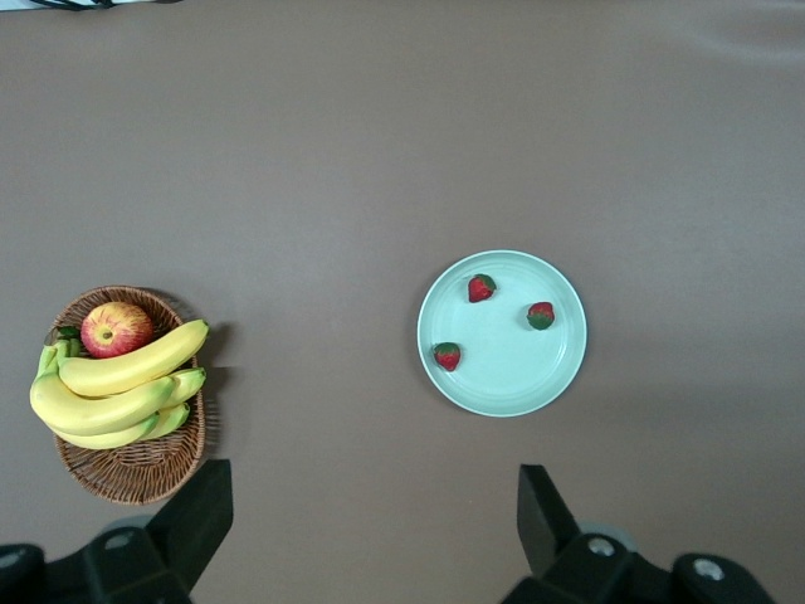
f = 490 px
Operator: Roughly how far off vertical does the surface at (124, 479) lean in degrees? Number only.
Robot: 55
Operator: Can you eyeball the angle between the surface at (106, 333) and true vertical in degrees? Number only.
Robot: 85
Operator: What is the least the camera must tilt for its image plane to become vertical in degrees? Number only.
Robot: 85
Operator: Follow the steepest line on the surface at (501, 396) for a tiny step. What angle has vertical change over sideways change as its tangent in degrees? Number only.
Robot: 25
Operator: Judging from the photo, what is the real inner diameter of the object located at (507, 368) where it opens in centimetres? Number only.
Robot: 19
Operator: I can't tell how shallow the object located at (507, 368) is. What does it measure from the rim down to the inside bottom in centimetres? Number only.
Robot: 2
